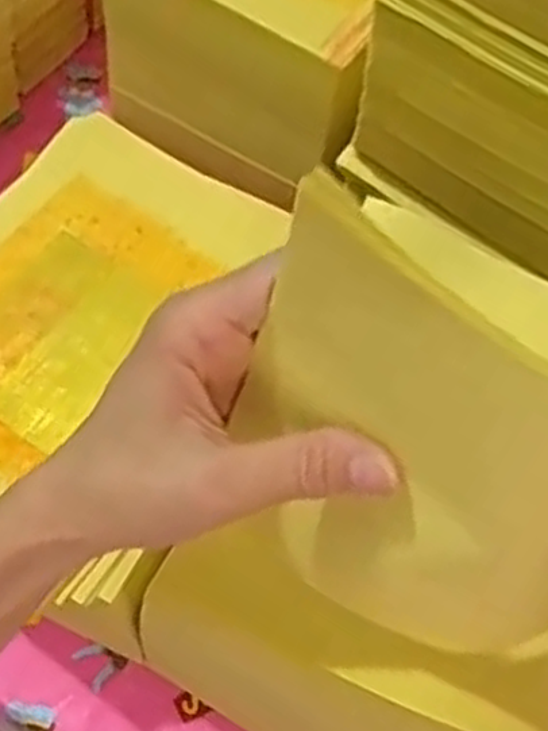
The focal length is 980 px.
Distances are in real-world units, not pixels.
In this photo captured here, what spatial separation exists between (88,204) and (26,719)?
26.6 centimetres

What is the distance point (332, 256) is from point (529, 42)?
0.750ft

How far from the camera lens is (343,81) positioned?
53.4 centimetres

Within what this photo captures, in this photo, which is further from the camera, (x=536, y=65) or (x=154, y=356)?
(x=536, y=65)

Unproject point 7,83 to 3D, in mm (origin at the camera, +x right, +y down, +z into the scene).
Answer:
(-179, -187, 666)

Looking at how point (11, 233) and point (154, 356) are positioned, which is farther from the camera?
point (11, 233)

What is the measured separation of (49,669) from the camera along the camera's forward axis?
1.620 ft

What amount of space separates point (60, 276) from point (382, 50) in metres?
0.18

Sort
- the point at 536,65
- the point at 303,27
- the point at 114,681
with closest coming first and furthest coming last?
1. the point at 536,65
2. the point at 114,681
3. the point at 303,27

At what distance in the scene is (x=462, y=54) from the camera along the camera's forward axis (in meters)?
0.45

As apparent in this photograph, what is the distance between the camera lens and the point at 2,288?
483 millimetres

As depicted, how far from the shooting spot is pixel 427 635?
0.33 m

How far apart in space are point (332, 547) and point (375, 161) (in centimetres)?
25.7

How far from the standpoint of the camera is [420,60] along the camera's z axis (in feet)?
1.51

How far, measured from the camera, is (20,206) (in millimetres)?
500

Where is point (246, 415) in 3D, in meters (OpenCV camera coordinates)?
(-0.010, 0.017, 0.330)

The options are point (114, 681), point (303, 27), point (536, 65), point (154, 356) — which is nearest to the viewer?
point (154, 356)

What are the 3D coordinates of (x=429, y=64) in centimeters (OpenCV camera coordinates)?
(6.8, -13.2, 46.1)

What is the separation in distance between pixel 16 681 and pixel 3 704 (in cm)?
1.4

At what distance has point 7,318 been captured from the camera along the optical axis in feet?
1.55

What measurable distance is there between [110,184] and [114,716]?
0.27 meters

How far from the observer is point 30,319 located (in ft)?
1.56
